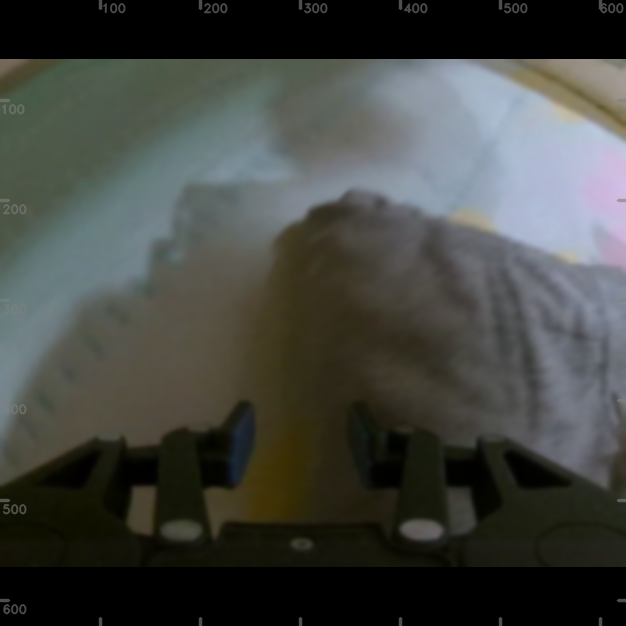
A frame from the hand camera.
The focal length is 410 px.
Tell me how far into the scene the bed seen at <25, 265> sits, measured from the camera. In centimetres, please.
The depth is 27 cm.
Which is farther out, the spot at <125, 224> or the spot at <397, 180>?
The farther one is the spot at <397, 180>.
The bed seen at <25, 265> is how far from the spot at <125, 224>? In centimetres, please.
Estimated: 9 cm.
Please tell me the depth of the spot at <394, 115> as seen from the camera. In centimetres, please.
The camera is 41 cm from the spot at <394, 115>.
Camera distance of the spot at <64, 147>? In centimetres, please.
It's 34 cm away.
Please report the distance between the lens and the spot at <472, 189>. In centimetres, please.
About 36 cm.
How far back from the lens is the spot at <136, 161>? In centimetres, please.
The spot at <136, 161> sits about 34 cm away.
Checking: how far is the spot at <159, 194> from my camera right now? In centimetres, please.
It's 31 cm away.
